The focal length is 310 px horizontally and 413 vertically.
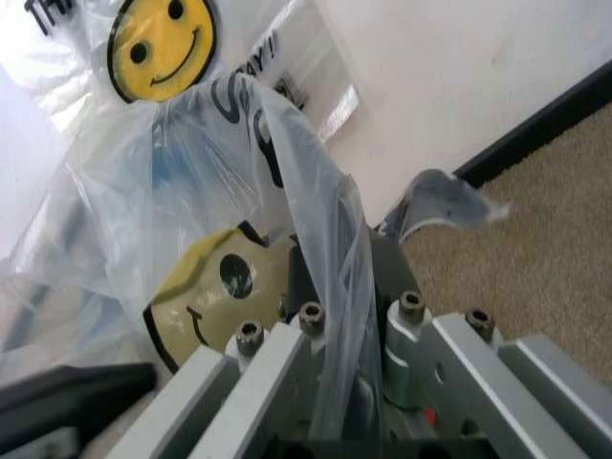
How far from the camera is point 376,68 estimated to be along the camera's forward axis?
1.285 ft

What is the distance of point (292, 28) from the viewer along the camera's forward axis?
1.128 feet

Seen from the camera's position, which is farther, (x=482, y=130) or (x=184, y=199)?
(x=482, y=130)

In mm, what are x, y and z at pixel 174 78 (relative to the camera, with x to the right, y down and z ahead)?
(-146, -130, 349)

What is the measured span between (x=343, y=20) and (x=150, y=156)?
0.914 ft

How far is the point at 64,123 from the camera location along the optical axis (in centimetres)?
35.6

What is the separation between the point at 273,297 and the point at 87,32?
323mm

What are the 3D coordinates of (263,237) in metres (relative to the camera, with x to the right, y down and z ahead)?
(-0.019, 0.002, 0.144)

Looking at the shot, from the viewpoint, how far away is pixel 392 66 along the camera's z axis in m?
0.393

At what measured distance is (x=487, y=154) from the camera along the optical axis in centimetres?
47.4

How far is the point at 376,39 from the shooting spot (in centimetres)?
37.4

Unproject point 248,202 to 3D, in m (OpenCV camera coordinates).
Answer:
(-0.027, -0.011, 0.151)

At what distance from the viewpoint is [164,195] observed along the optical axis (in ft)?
0.551

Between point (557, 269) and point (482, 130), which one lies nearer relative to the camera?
point (557, 269)

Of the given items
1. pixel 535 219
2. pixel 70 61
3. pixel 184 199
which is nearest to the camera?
pixel 184 199

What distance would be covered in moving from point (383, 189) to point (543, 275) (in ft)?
0.748

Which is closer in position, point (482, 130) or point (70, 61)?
point (70, 61)

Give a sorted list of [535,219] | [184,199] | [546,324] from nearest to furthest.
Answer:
[184,199]
[546,324]
[535,219]

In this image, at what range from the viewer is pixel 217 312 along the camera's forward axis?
0.143 metres

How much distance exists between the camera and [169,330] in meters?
0.140

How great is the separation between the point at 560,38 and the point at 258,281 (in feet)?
1.597

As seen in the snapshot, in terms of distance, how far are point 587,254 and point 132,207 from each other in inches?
19.72

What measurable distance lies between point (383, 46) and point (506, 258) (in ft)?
0.932
